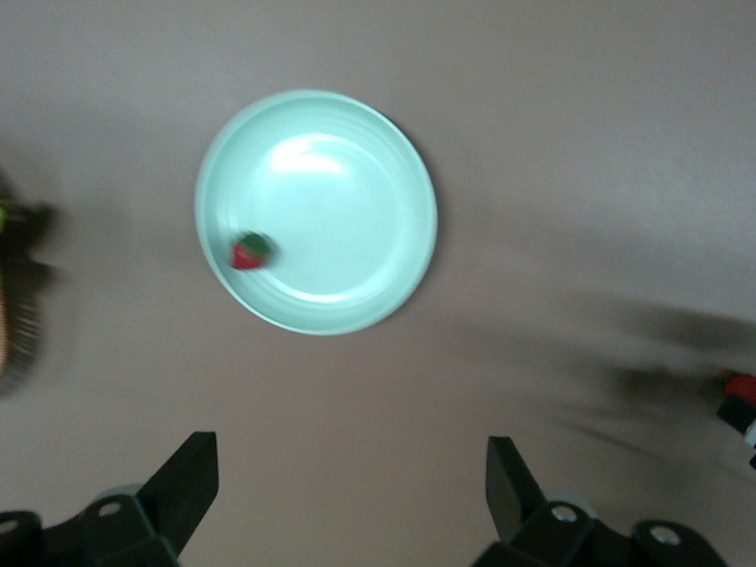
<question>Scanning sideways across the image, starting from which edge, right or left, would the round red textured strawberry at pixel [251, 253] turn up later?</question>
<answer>Right.</answer>
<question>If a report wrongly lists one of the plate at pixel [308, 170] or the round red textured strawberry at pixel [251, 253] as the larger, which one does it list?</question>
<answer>The round red textured strawberry.</answer>
